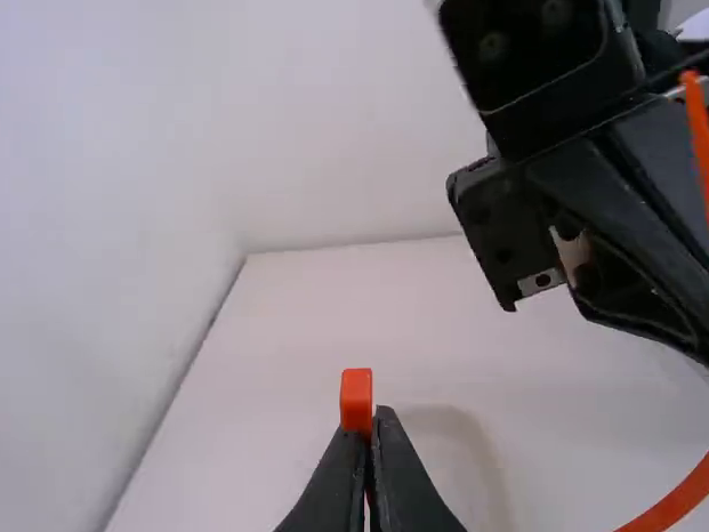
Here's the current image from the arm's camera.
**Question:** Does the surface at [597, 71] appear closer to the camera than the surface at [425, 30] in this picture?
**Answer:** yes

**Question:** What's the z-distance of the surface at [24, 275] from the camera in cm?
**Answer:** 41.3 centimeters

**Question:** How far does the camera sit from the surface at [61, 103] in cm?
**Answer:** 48.8 centimeters

**Question:** Can you tell how far the surface at [191, 42] is from the camera in cm?
**Answer:** 80.7 centimeters

**Question:** What is the distance between the surface at [191, 42] and the surface at [138, 348], measured point to point in cm?
**Answer:** 55.9 centimeters

**Question:** Please compute the straight-line distance between the surface at [61, 103] and the surface at [597, 71]. Use cm.
**Answer:** 53.9 centimeters

**Question:** Compute the depth of the surface at [138, 348] in camera coordinates. Use cm.
**Answer:** 56.8 centimeters

